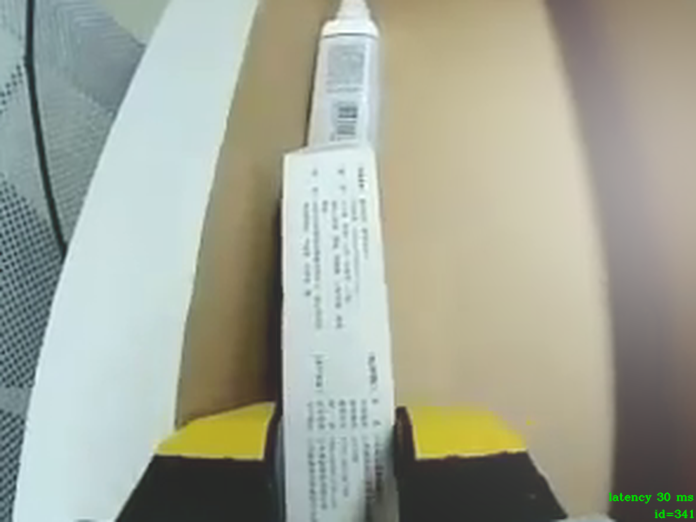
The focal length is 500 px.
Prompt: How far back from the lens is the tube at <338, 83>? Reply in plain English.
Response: The tube at <338, 83> is at a depth of 7.6 inches.

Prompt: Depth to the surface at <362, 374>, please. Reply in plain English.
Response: The distance from the camera to the surface at <362, 374> is 4.6 inches.

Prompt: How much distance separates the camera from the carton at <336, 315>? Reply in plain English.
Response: The distance between the camera and the carton at <336, 315> comes out to 4.8 inches.

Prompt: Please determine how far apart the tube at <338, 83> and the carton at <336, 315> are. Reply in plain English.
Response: Taking depth into account, the tube at <338, 83> and the carton at <336, 315> are 4.3 inches apart.

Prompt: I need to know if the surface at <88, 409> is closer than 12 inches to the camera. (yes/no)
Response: Yes

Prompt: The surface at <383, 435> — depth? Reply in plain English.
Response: The surface at <383, 435> lies at roughly 4.4 inches from the camera.

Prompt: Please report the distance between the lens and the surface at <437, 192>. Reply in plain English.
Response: The image puts the surface at <437, 192> at a depth of 7.9 inches.

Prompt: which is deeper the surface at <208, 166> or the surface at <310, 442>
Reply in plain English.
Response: Of the surface at <208, 166> and the surface at <310, 442>, the one farther from the camera is the surface at <208, 166>.

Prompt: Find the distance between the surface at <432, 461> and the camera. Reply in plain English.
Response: The z-distance from the camera to the surface at <432, 461> is 3.6 inches.

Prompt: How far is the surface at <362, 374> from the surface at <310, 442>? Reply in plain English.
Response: distance from the surface at <362, 374> to the surface at <310, 442> is roughly 0.8 inches

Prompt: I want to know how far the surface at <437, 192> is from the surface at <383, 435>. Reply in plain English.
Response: The estimated distance from the surface at <383, 435> to the surface at <437, 192> is 4.6 inches.

